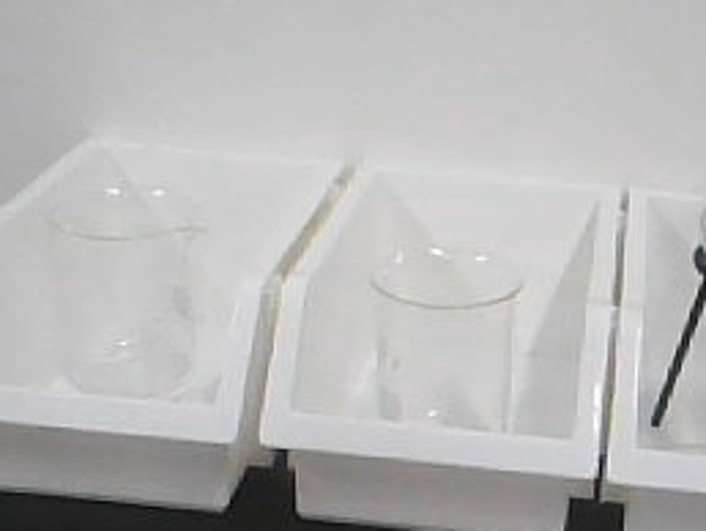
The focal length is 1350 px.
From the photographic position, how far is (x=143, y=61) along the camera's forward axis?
2.622ft

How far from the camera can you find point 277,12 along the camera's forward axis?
771 mm

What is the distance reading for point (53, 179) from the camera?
0.758 metres

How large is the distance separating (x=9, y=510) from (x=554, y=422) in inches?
10.16

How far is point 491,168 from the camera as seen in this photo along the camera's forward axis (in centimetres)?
78.3

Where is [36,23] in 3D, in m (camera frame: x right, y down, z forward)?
(-0.176, -0.136, 0.803)

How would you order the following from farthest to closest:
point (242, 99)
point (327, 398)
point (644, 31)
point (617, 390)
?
point (242, 99) > point (644, 31) > point (327, 398) > point (617, 390)

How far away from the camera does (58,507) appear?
65.8 cm

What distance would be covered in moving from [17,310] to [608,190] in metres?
0.325

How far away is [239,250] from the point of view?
79.3 cm

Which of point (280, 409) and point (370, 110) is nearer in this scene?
point (280, 409)

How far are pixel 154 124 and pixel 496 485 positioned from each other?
0.326 meters

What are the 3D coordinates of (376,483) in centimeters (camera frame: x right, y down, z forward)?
(1.0, 10.0, 62.3)

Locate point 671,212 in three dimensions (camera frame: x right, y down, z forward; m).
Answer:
(0.179, -0.031, 0.750)

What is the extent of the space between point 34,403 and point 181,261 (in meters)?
0.180

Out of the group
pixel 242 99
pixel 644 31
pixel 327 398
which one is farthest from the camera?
pixel 242 99

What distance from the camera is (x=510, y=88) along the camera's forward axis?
0.761 m

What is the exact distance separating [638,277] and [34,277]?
1.006 ft

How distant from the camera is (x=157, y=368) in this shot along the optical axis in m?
0.769

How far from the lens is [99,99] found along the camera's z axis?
813mm

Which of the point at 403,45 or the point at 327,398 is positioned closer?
the point at 327,398

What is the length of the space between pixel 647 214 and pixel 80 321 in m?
0.313

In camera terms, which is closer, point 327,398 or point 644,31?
point 327,398
